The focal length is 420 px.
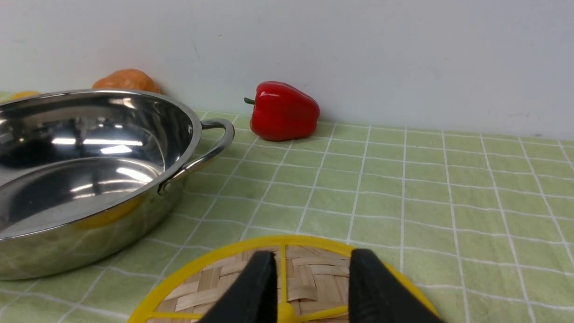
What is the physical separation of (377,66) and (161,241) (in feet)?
1.07

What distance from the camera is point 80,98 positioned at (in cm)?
48.7

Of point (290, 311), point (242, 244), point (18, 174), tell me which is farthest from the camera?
point (18, 174)

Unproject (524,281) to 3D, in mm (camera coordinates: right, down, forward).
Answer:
(181, 91, 316)

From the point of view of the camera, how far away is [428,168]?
1.525 feet

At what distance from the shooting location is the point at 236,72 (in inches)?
22.88

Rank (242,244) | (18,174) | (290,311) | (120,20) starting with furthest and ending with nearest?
(120,20), (18,174), (242,244), (290,311)

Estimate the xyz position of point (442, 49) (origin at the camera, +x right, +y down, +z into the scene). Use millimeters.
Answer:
(181, -130, 492)

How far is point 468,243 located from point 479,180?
10.6cm

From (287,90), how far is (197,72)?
157mm

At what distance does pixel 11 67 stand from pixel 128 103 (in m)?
0.32

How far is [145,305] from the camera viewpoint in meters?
0.31

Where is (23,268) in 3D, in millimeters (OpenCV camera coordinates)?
(-202, 82, 330)

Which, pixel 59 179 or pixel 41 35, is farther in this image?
pixel 41 35

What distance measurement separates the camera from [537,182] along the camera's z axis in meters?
0.43

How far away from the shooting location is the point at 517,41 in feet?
1.53

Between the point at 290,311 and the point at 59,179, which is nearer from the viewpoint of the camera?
the point at 290,311

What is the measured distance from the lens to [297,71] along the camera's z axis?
555 mm

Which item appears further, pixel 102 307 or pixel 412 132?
pixel 412 132

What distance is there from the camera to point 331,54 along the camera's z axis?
530 mm

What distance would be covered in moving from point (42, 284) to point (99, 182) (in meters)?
0.14

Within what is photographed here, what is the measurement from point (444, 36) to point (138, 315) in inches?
16.57

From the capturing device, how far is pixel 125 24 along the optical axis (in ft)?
1.91
